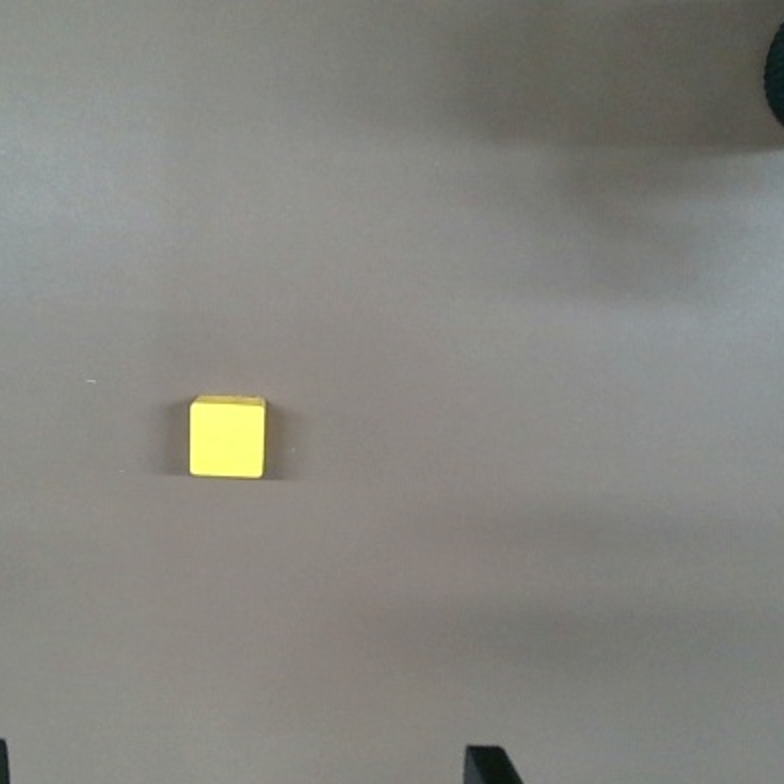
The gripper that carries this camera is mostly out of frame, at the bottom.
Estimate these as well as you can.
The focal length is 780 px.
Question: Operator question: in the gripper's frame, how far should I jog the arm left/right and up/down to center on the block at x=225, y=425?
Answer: 3.3 cm left, 5.7 cm up.

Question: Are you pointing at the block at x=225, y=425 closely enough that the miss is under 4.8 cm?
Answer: No.

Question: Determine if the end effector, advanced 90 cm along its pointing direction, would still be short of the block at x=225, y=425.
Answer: No.

